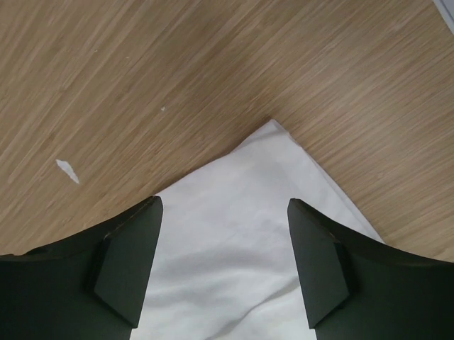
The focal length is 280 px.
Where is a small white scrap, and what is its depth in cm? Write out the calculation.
Pixel: (65, 166)
Edges: (58, 159), (79, 180)
Size in the image = sqrt((79 - 58)^2 + (180 - 159)^2) = 30 px
True size: about 2.7 cm
Distance = focal length * true size / size in the image = 280 * 2.7 / 30 = 25.2 cm
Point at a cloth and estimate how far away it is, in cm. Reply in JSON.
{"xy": [224, 282], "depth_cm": 28.1}
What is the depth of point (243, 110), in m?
0.22
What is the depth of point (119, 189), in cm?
26.1
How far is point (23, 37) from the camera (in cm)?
22.7
